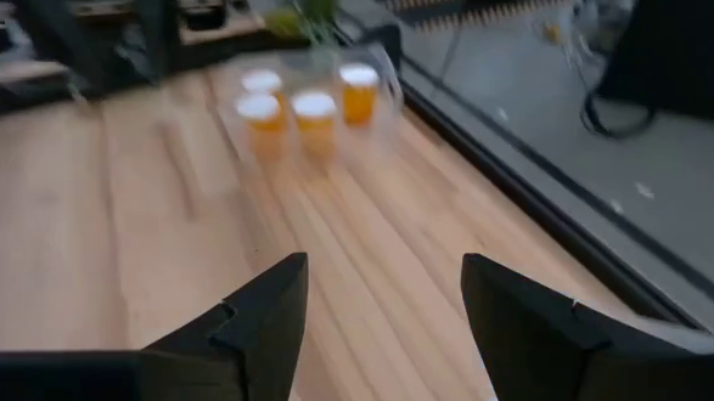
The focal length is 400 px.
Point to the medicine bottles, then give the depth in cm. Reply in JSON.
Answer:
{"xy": [315, 116], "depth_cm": 42.6}

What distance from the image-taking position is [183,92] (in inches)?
23.52

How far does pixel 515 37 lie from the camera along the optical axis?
2.644 meters

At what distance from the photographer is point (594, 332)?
64mm

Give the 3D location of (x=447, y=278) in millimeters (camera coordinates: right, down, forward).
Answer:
(82, 72, 360)

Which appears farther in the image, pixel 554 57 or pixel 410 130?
pixel 554 57

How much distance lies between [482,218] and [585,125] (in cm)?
181.9

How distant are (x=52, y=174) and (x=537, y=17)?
10.481 ft

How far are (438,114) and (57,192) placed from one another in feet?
1.551

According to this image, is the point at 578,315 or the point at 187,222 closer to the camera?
the point at 578,315

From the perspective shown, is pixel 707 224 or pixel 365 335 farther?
pixel 707 224

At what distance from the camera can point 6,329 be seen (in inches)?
13.02

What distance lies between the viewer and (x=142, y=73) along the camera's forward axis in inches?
24.05

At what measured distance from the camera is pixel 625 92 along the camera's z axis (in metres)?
1.952

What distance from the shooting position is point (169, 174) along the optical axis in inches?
18.44

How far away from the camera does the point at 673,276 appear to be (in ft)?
4.285

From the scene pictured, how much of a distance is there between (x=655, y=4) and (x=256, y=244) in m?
2.102

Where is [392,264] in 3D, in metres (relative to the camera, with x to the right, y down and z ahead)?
(0.033, 0.060, 0.372)
